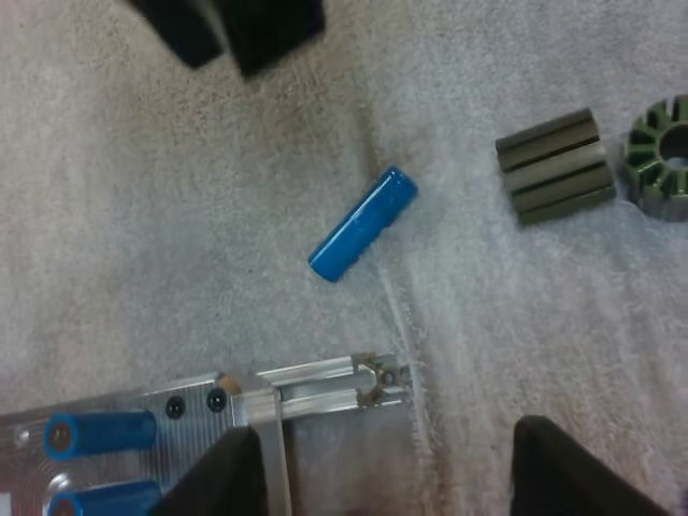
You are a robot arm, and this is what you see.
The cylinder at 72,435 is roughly 1.6 cm across.
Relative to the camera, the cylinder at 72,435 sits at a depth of 25.5 cm.
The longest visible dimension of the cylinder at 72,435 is 4.8 cm.
